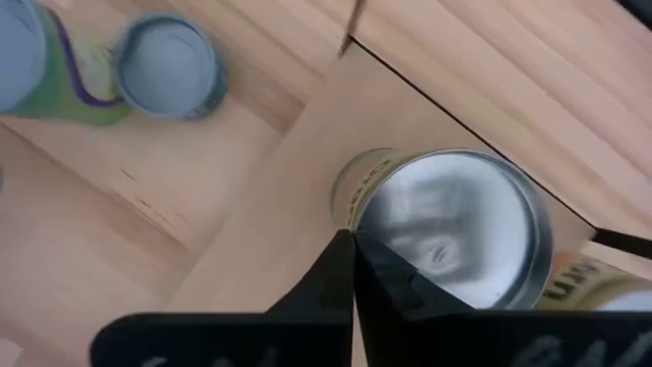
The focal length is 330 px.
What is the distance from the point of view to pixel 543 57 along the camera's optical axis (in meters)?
0.24

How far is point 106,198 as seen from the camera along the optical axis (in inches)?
9.63

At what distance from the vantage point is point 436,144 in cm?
20.1

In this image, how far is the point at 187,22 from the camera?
8.06 inches

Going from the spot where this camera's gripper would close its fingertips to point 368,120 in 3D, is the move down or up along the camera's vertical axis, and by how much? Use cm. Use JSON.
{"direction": "up", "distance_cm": 5.8}

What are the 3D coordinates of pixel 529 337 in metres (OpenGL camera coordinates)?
(0.022, -0.017, -0.036)

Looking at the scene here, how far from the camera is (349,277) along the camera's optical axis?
7.2cm

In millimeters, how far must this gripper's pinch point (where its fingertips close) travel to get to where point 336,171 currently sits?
98

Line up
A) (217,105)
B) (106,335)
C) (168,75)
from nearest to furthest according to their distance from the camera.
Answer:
(106,335) < (168,75) < (217,105)

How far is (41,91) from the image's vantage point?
0.524 ft

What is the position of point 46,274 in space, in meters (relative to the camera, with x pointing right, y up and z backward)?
(-0.211, -0.067, -0.249)

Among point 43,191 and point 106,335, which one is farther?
point 43,191

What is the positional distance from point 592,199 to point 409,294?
0.27 meters

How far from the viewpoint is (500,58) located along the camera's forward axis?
0.802ft

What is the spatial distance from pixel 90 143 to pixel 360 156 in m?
0.20

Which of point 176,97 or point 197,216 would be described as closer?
point 176,97

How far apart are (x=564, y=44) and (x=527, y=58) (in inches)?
1.20

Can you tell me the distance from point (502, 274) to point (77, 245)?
282 millimetres

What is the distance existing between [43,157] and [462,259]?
0.945ft

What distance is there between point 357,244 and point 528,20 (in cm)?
24.9

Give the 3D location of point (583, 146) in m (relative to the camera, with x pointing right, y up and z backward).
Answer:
(0.200, 0.031, -0.252)

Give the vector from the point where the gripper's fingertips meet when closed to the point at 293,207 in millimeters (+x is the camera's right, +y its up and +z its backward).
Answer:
(-29, 5, -95)

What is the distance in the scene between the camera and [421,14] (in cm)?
24.0

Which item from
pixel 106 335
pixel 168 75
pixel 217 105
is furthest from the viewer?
pixel 217 105

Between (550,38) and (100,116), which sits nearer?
(100,116)

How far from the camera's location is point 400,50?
0.793 ft

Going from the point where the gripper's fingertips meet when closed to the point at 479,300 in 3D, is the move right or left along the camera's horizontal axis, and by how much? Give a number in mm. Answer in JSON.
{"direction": "right", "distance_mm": 47}
